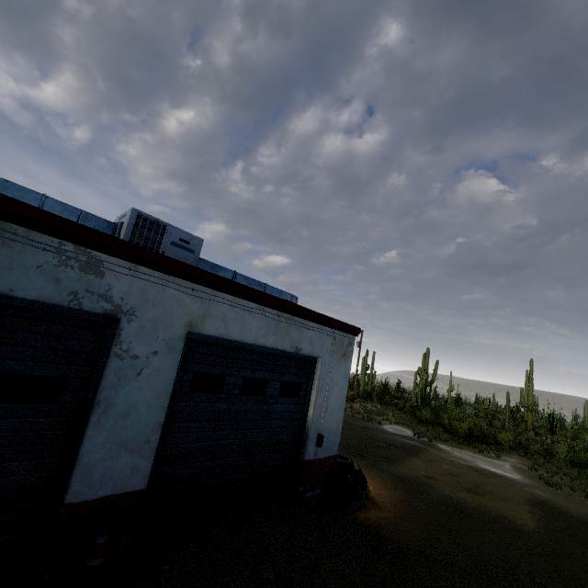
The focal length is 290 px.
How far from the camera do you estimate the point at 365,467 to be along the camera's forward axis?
10.6m

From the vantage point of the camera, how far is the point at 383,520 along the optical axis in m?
6.80

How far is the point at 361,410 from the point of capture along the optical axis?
1126 inches

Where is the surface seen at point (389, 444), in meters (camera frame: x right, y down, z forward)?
(5.09, 8.04, 15.73)

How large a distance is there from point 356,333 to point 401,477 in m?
6.16

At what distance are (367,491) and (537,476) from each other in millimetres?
14493

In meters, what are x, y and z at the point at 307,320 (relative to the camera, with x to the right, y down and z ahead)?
(0.31, 0.61, 6.87)

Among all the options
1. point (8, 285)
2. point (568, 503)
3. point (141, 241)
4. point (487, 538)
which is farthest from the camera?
point (568, 503)

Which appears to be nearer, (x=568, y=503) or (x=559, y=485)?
(x=568, y=503)

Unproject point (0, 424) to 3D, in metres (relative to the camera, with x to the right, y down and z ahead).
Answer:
(-3.40, 1.52, 3.40)

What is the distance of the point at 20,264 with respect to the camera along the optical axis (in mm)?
3406

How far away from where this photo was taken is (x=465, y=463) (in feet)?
48.9

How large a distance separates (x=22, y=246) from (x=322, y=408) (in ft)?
21.2

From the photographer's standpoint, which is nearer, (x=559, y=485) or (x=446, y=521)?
(x=446, y=521)

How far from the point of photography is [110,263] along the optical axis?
404 cm

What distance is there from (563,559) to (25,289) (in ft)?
39.4

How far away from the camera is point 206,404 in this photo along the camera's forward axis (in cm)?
527

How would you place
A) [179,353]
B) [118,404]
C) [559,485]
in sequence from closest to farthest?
[118,404]
[179,353]
[559,485]

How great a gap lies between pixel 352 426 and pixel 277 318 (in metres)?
14.8

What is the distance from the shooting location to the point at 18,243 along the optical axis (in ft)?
11.1

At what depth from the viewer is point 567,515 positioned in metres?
10.1

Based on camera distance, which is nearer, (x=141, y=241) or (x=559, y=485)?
(x=141, y=241)

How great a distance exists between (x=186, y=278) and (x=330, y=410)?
5.05 m
